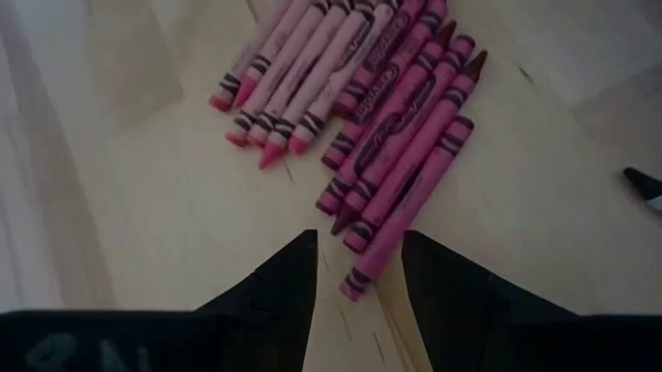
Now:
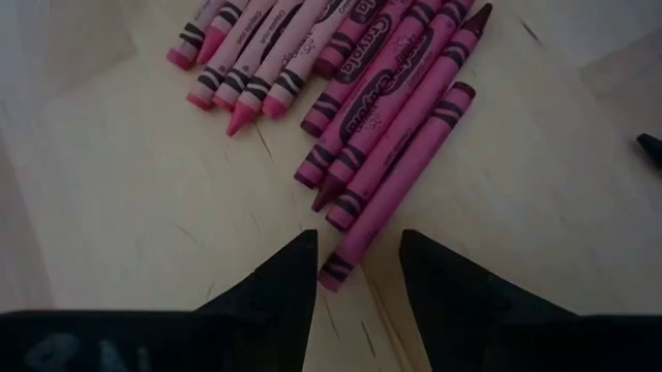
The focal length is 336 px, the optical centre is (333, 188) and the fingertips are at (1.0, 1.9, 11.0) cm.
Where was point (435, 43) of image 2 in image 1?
[437, 89]
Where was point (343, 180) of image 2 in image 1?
[358, 208]
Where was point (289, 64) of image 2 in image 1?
[310, 108]
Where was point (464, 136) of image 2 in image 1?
[465, 166]
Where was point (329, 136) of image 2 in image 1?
[345, 171]
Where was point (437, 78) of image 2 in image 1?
[439, 117]
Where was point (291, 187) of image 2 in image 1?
[312, 214]
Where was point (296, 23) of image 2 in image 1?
[316, 72]
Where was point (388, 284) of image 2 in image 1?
[396, 299]
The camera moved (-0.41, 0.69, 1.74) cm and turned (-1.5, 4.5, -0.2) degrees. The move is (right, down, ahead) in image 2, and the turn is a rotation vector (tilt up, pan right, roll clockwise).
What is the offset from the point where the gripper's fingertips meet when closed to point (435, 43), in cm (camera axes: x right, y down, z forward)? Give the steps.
Match in image 1: (437, 89)
Lens distortion: small
Without the rotation = (437, 89) rotated by (1.5, -4.5, 0.2) degrees = (410, 82)
Parallax in y = 82 − 43 = 39 px
Pixels from centre = 82 − 188 = -106 px
Depth = (focal length × move down − pixels from centre × move ahead) ÷ parallax = (336 × 0.69 − (-106) × 1.74) ÷ 39 = (231.84 − (-184.44)) ÷ 39 = 416.28 ÷ 39 = 10.7 cm
Right of the camera = (x − centre x) × depth ÷ focal length = (435 − 333) × 10.7 ÷ 336 = 3.2 cm
Down from the camera = (y − centre y) × depth ÷ focal length = (43 − 188) × 10.7 ÷ 336 = -4.6 cm
Offset = (right, down, depth) − fingertips = (3.2, -4.6, 10.7) − (1.0, 1.9, 11.0) = (2.2, -6.5, -0.3) cm
If I closed now, would that point be between the fingertips? no
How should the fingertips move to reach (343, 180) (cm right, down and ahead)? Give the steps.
Match in image 1: (358, 208)
Lens distortion: small
Without the rotation = (358, 208) rotated by (1.5, -4.5, 0.2) degrees = (331, 199)
Parallax in y = 199 − 180 = 19 px
Pixels from centre = 199 − 188 = 11 px
Depth = (focal length × move down − pixels from centre × move ahead) ÷ parallax = (336 × 0.69 − 11 × 1.74) ÷ 19 = (231.84 − 19.14) ÷ 19 = 212.7 ÷ 19 = 11.2 cm
Right of the camera = (x − centre x) × depth ÷ focal length = (343 − 333) × 11.2 ÷ 336 = 0.3 cm
Down from the camera = (y − centre y) × depth ÷ focal length = (180 − 188) × 11.2 ÷ 336 = -0.3 cm
Offset = (right, down, depth) − fingertips = (0.3, -0.3, 11.2) − (1.0, 1.9, 11.0) = (-0.7, -2.2, 0.2) cm
If I closed now, would that point be between the fingertips? no
